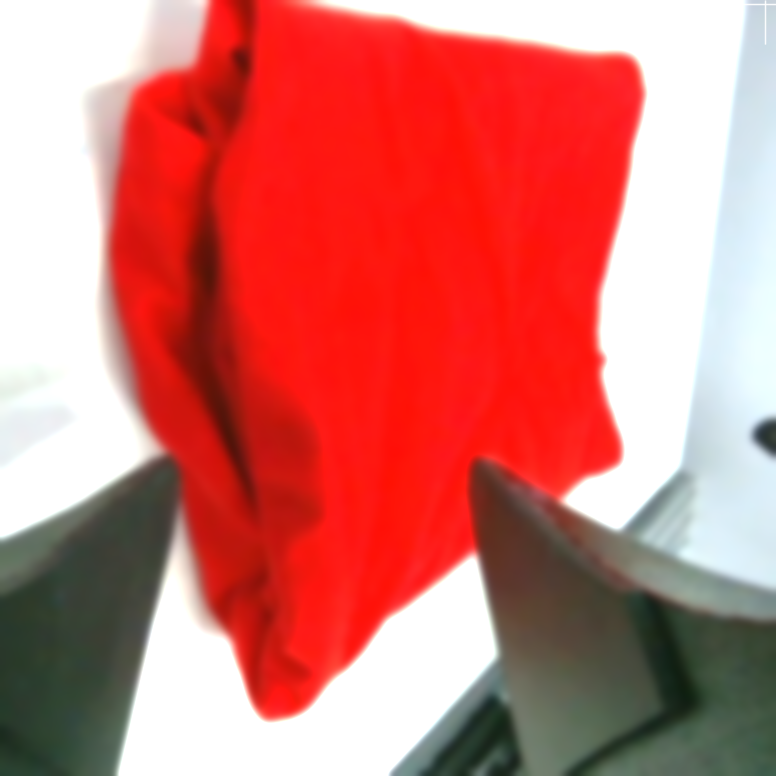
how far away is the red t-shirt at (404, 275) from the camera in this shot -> 183 millimetres
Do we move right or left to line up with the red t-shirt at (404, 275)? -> right
